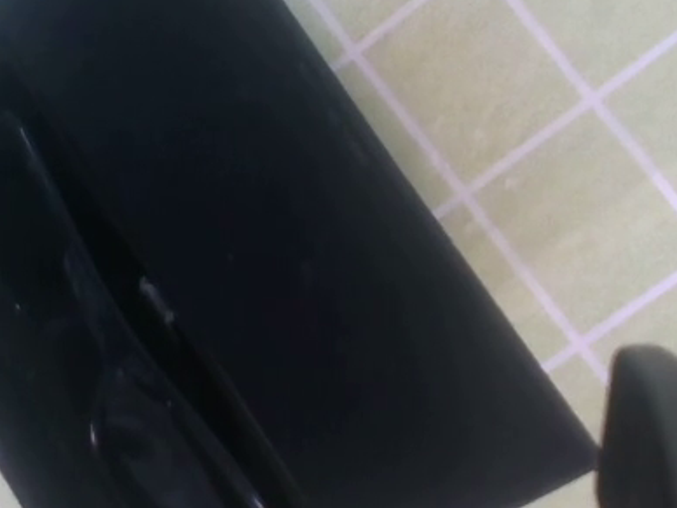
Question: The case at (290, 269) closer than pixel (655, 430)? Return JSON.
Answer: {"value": false}

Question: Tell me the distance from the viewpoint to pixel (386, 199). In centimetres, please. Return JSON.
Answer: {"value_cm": 22.7}

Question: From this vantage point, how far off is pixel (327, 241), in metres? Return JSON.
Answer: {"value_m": 0.234}

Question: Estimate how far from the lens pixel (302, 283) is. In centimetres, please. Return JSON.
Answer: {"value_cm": 23.8}

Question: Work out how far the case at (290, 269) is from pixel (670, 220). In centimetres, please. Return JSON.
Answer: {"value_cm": 10.0}

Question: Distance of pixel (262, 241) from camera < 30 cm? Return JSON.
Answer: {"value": true}

